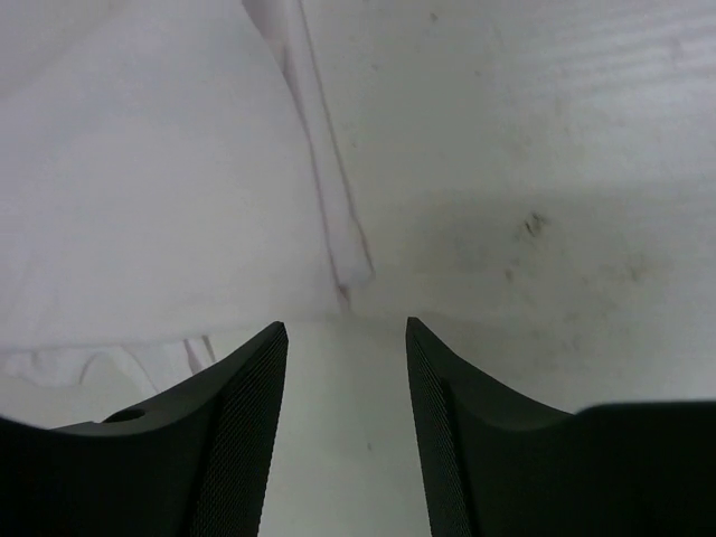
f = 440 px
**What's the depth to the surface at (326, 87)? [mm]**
165 millimeters

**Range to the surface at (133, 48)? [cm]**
20.7 centimeters

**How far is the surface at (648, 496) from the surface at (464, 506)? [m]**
0.043 meters

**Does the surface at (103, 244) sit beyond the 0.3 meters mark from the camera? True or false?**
false

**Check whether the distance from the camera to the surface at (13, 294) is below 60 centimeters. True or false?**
true

